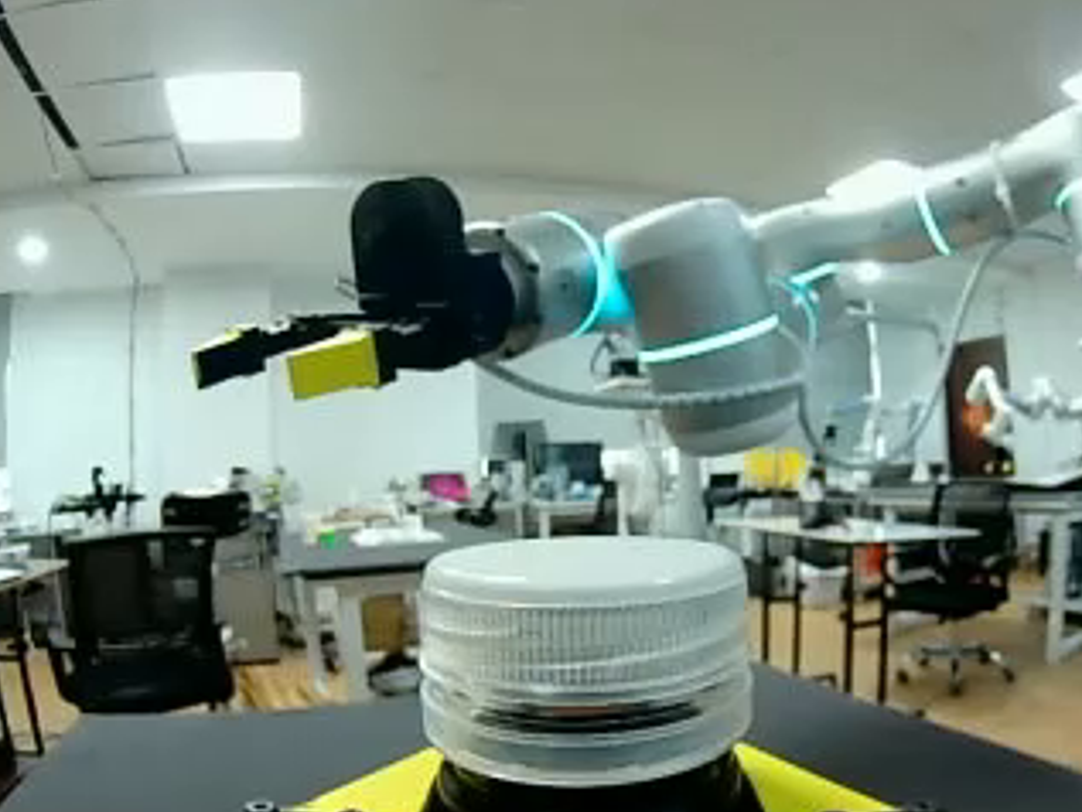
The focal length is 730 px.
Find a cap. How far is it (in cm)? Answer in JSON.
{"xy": [588, 660], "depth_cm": 8.3}
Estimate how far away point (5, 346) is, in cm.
314.4
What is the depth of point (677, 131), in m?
2.54
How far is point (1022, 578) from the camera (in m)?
4.45
